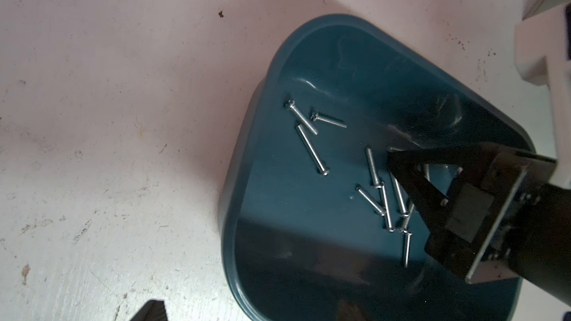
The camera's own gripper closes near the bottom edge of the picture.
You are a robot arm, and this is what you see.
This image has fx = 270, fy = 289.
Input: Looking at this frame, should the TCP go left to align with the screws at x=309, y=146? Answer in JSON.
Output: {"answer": false}
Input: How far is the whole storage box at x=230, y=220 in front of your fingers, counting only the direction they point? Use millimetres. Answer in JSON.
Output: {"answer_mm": 39}
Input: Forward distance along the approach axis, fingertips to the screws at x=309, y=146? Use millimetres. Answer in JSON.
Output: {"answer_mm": 128}
